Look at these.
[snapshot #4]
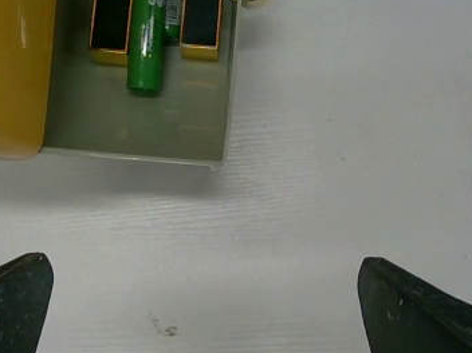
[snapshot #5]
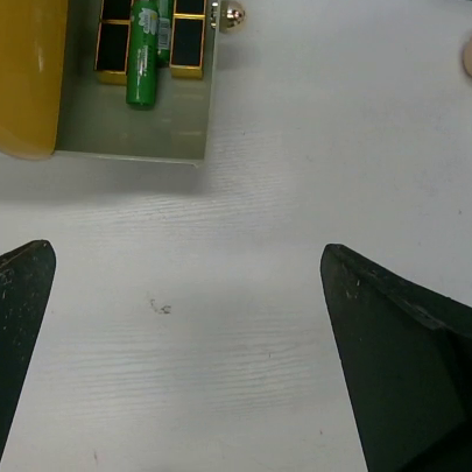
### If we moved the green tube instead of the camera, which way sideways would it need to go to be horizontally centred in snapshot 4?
right

